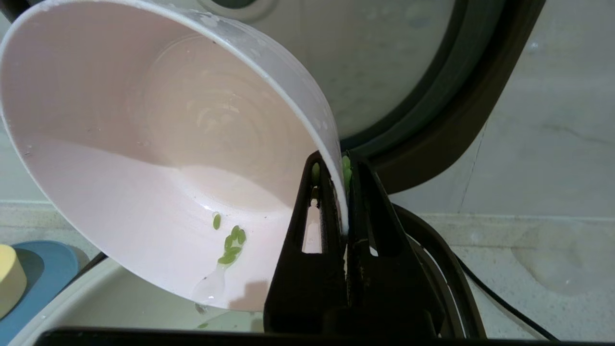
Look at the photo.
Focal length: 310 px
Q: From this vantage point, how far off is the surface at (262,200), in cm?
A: 18.3 cm.
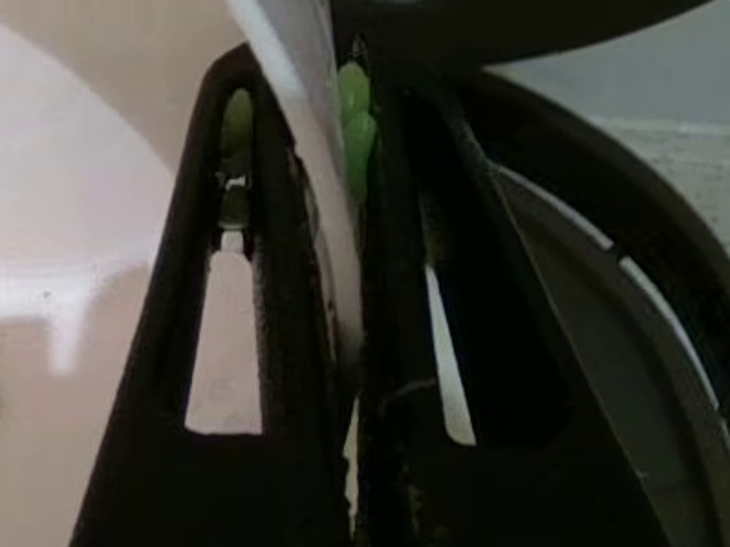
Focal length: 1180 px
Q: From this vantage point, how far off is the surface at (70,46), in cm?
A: 15.6 cm.
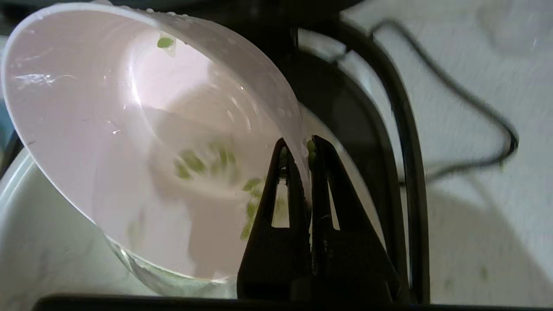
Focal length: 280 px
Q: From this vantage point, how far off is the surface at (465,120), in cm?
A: 30.1 cm.
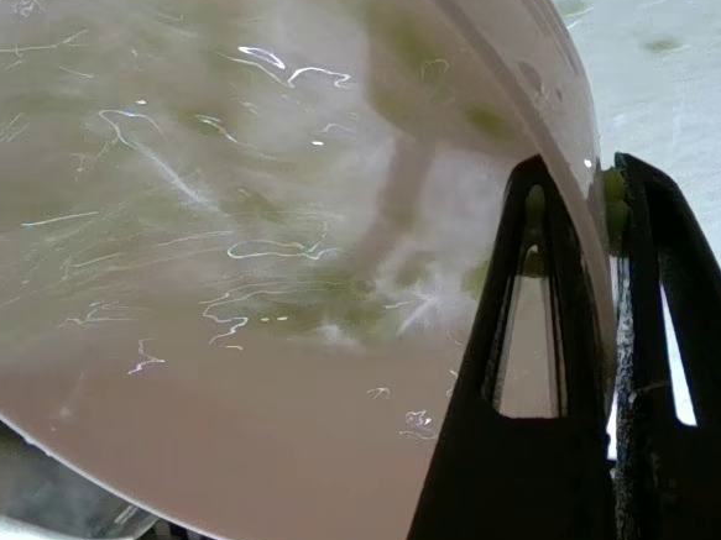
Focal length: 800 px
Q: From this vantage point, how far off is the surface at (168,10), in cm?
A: 17.8 cm.
